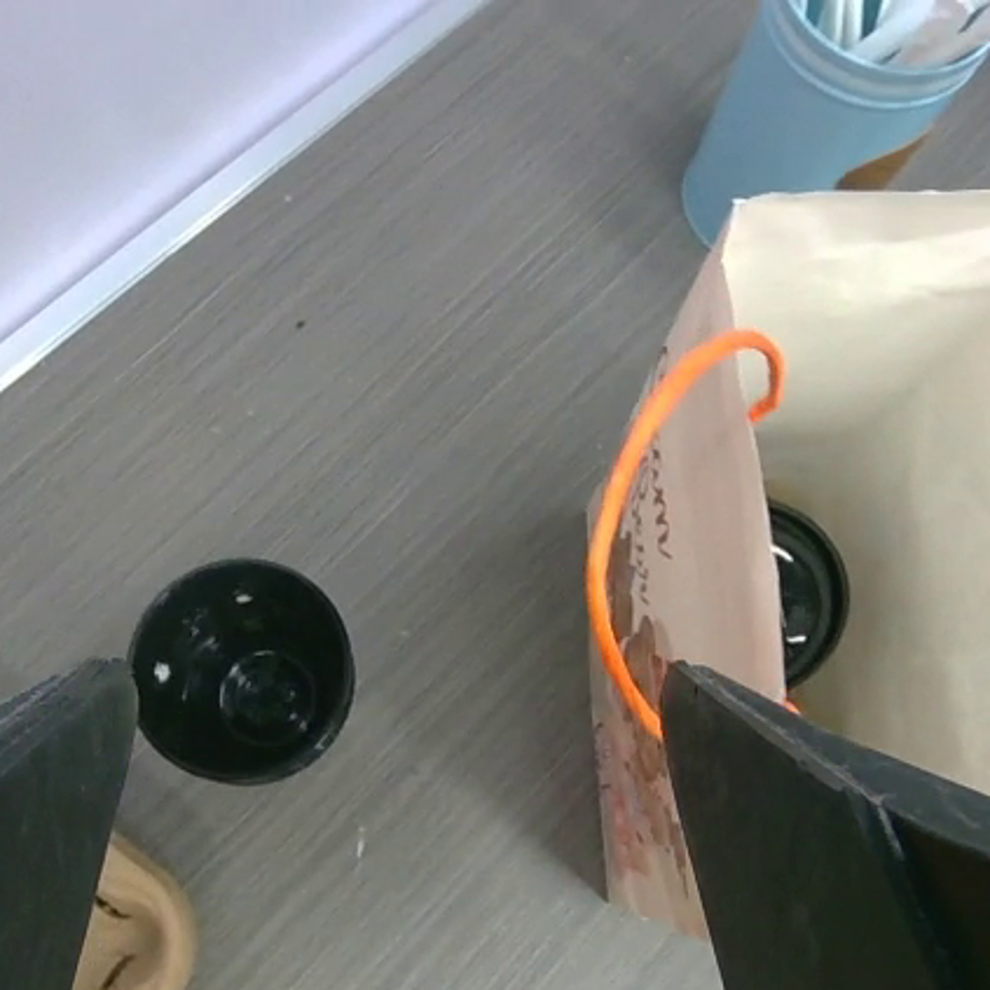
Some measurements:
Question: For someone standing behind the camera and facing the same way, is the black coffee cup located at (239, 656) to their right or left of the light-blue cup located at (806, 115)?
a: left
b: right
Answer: a

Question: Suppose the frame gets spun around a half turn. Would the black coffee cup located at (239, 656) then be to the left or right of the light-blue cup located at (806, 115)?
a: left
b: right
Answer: b

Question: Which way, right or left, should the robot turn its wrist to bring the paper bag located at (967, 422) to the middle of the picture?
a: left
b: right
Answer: b

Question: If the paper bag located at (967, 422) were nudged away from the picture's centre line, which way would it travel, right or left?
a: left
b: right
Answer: b

